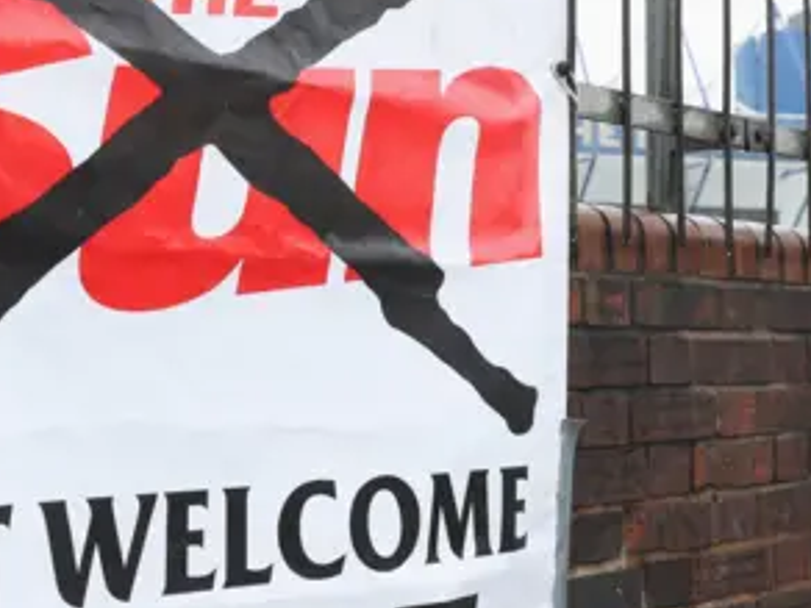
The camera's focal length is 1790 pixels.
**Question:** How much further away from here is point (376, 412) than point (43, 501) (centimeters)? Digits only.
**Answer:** 23

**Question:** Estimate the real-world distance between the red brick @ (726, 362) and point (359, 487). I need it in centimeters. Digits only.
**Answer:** 73

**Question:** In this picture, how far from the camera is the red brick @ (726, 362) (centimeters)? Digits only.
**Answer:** 226

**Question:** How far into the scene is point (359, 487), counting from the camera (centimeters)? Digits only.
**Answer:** 173

